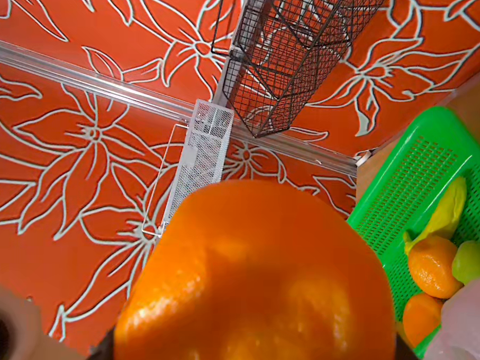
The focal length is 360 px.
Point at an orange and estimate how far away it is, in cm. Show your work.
Location: (254, 329)
Edge pixels: (118, 319), (393, 317)
Apparent size = √((393 − 118)² + (319 − 317)²) = 275 px
Actual size ≈ 6.2 cm
Distance = focal length × actual size ÷ apparent size = 360 × 6.2 ÷ 275 = 8.1 cm
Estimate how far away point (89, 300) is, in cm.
67.5
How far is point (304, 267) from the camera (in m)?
0.08
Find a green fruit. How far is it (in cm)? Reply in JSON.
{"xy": [477, 258], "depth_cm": 41.2}
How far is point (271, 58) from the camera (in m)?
0.67
